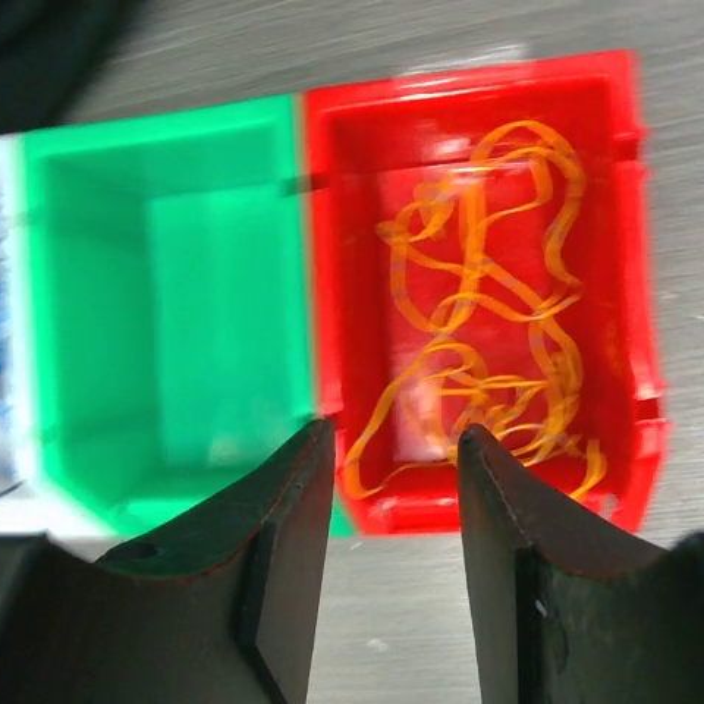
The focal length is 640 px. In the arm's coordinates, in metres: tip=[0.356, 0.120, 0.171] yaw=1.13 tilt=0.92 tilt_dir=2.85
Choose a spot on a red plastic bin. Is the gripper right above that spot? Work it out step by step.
Red plastic bin: at (396, 128)
Spot straight below the gripper: (461, 407)
Gap right in the image ≈ -0.019 m
Gap up in the image ≈ 0.113 m
Image right, in the arm's axes = (cos(yaw), sin(yaw)) = (cos(1.13), sin(1.13)) = (0.427, 0.904)
Image up, in the arm's axes = (-sin(yaw), cos(yaw)) = (-0.904, 0.427)
Move = gap right × image right + gap up × image up = -0.019 × (0.427, 0.904) + 0.113 × (-0.904, 0.427) = (-0.110, 0.031) m
Goal = tip + move = (0.356, 0.120) + (-0.110, 0.031) = (0.246, 0.151) m
Length of the move = √((-0.110)² + 0.031²) = 0.114 m
Lined up (within 0.02 m)? 0.114 ≥ 0.02, so no
